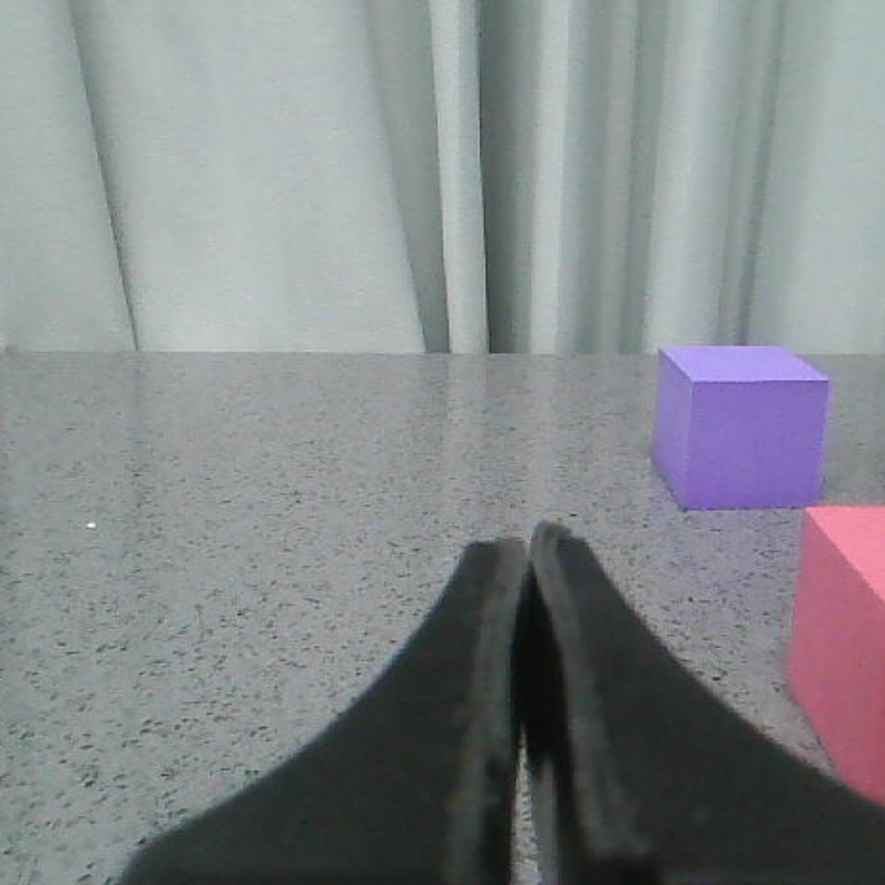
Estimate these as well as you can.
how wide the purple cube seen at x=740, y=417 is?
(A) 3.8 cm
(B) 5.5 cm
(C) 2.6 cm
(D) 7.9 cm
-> D
